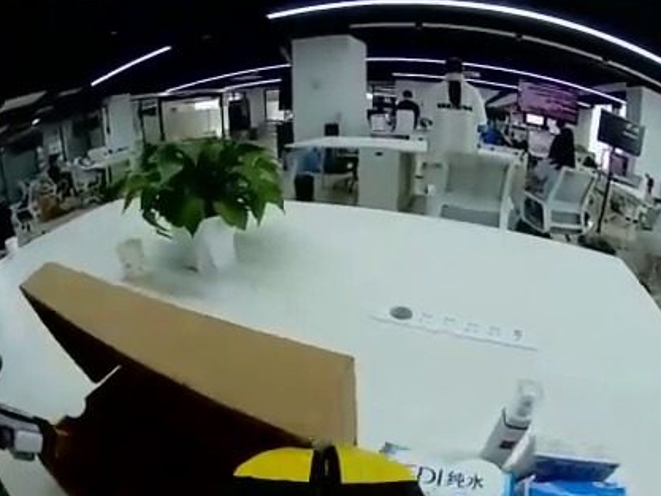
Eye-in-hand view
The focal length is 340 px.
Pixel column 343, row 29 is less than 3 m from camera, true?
no
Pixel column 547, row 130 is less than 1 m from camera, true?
no
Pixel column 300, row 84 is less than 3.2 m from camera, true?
no
